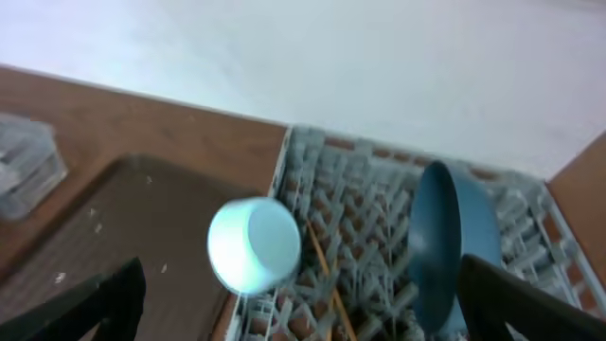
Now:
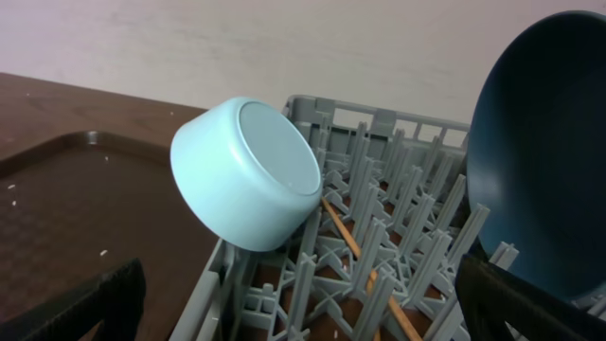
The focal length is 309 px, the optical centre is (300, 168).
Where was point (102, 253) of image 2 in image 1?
[163, 270]
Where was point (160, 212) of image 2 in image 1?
[194, 232]
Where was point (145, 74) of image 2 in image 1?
[164, 81]
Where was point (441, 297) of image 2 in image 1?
[378, 299]
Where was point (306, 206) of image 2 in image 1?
[288, 273]
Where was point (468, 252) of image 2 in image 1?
[402, 270]
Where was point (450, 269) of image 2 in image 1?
[389, 279]
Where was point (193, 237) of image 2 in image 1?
hidden
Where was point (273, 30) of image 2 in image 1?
[275, 54]
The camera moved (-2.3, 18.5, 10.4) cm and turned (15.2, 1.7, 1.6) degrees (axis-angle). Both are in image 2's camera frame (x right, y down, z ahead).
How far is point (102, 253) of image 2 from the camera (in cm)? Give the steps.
Same point in image 1: (163, 270)
Lens distortion: small
Without the rotation = (163, 270) rotated by (-15.2, -1.7, -1.6) degrees = (136, 380)
Parallax in y = 380 - 253 = 127 px
Pixels from centre = 380 - 168 = 212 px
Depth = (focal length * move down - pixels from centre * move ahead) / parallax = (309 * 18.5 - 212 * 10.4) / 127 = (5716.5 - 2204.8) / 127 = 3511.7 / 127 = 27.7 cm
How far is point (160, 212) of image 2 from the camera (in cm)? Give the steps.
Same point in image 1: (194, 232)
Lens distortion: small
Without the rotation = (194, 232) rotated by (-15.2, -1.7, -1.6) degrees = (176, 330)
Parallax in y = 330 - 212 = 118 px
Pixels from centre = 330 - 168 = 162 px
Depth = (focal length * move down - pixels from centre * move ahead) / parallax = (309 * 18.5 - 162 * 10.4) / 118 = (5716.5 - 1684.8) / 118 = 4031.7 / 118 = 34.2 cm
